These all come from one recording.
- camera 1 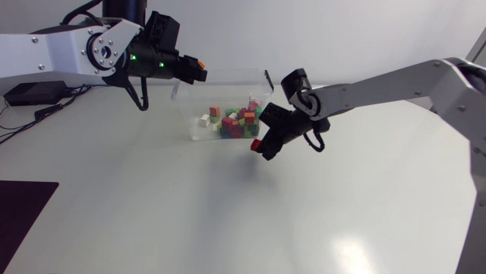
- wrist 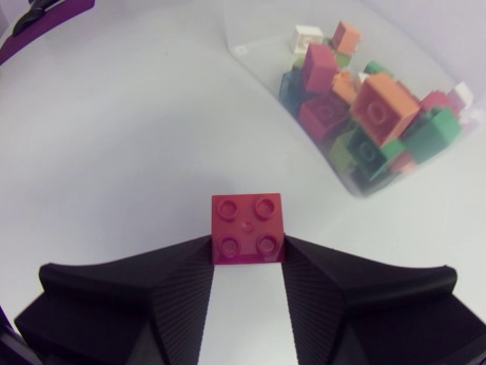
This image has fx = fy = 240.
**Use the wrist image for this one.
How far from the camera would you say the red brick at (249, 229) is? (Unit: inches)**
3.9

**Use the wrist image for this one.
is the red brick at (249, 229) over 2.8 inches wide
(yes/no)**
No

